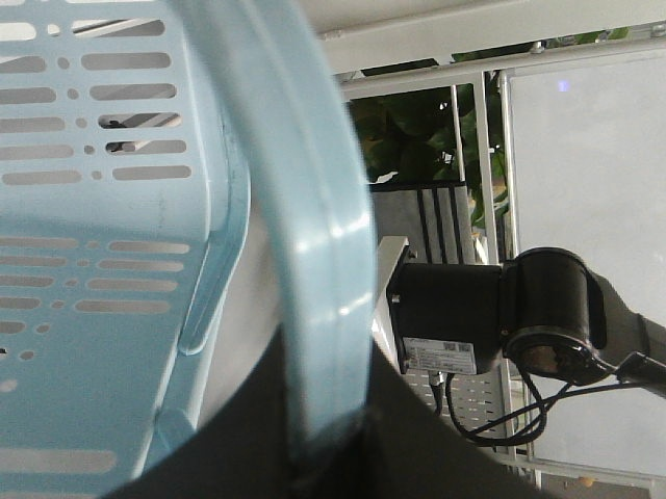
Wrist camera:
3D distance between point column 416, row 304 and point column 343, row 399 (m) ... 0.36
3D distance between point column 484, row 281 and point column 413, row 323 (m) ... 0.07
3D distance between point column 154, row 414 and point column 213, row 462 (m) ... 0.15
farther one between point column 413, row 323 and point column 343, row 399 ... point column 413, row 323
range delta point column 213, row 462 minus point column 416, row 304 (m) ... -0.36
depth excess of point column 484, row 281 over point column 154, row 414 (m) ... 0.22
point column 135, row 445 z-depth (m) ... 0.20
